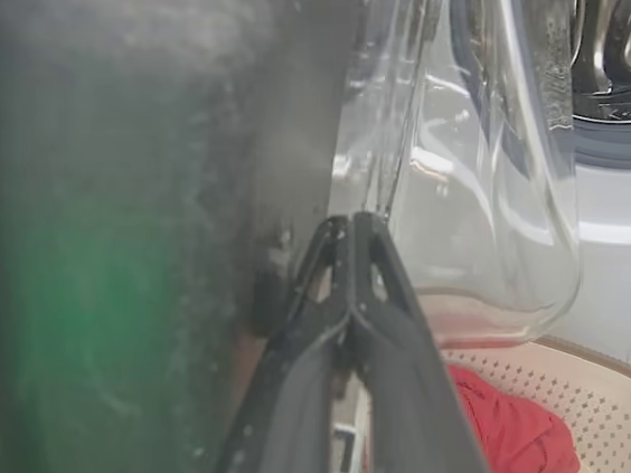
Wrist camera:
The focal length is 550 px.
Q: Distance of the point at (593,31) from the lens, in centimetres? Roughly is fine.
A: 81
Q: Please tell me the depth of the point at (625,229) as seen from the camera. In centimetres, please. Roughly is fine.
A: 56
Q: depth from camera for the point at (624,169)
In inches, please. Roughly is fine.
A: 21
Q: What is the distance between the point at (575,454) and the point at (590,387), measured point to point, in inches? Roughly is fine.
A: 3
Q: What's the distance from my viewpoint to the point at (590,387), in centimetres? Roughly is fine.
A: 58
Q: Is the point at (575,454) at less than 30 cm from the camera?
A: No
